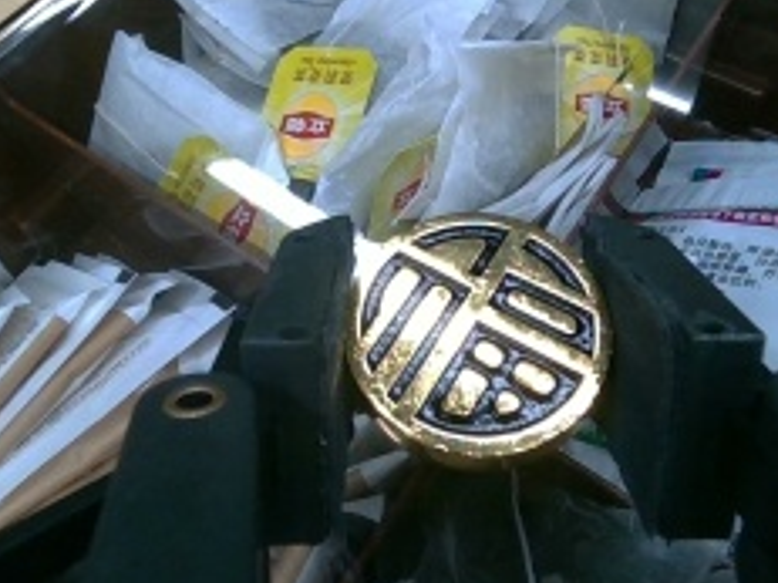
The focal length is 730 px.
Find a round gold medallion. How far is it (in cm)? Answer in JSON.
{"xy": [483, 342], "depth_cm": 8.7}
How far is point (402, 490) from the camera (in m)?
0.111
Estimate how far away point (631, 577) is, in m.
0.101
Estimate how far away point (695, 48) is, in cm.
17.3
